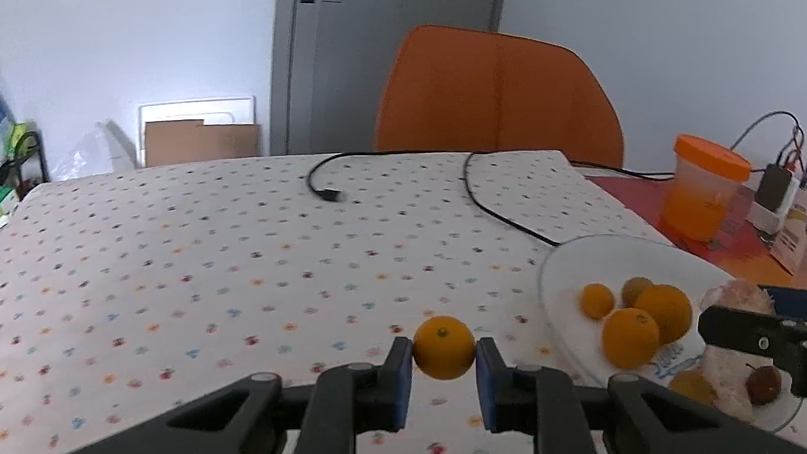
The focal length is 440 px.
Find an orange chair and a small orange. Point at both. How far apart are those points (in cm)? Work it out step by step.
Orange chair: pixel (499, 96), depth ~ 76.8 cm
Small orange: pixel (444, 347), depth ~ 14.9 cm
Difference in the image plane ~ 31.6 cm
Depth difference = 76.8 - 14.9 = 61.9 cm
Straight-line distance = sqrt(difference in the image plane**2 + depth difference**2) = sqrt(31.6**2 + 61.9**2) = 69.5 cm
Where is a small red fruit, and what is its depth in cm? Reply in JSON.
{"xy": [763, 384], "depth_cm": 21.9}
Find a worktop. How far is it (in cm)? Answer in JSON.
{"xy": [184, 262], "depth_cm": 28.4}
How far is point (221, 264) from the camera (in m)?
0.29
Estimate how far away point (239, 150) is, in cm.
147.2
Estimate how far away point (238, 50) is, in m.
1.35
